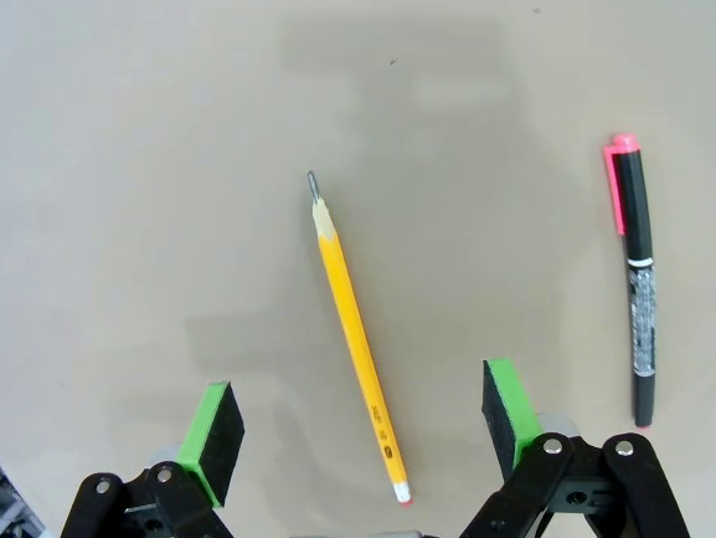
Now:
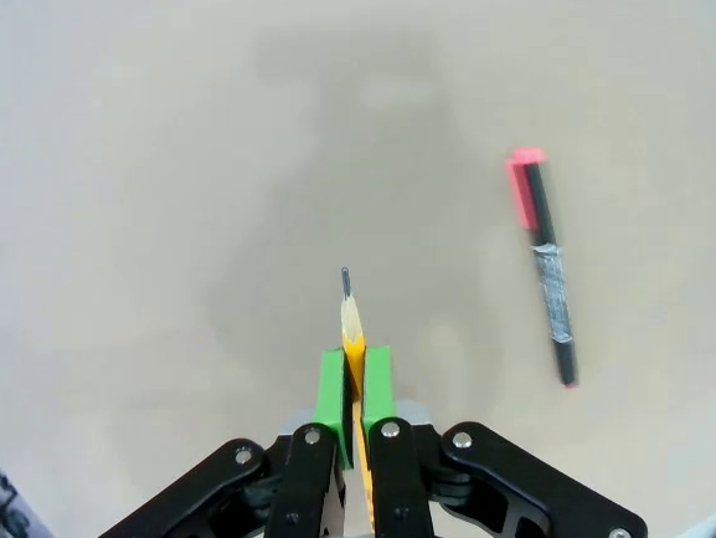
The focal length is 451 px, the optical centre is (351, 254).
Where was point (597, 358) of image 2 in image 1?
[676, 395]
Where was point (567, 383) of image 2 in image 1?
[641, 423]
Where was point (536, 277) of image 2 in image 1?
[625, 298]
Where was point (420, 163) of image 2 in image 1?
[497, 142]
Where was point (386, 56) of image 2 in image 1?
[459, 4]
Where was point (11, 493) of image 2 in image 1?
[3, 485]
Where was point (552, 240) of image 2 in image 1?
[649, 252]
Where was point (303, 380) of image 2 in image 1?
[330, 404]
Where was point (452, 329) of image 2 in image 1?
[518, 355]
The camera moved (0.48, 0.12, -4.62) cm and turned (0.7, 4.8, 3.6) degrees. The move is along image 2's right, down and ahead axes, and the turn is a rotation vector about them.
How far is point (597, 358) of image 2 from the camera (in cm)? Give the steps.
In image 1: (676, 395)
Lens distortion: too large to triangulate
Depth by eye ≈ 22.7 cm
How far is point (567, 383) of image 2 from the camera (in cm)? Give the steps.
In image 1: (641, 423)
Lens distortion: too large to triangulate
Depth by eye ≈ 22.3 cm
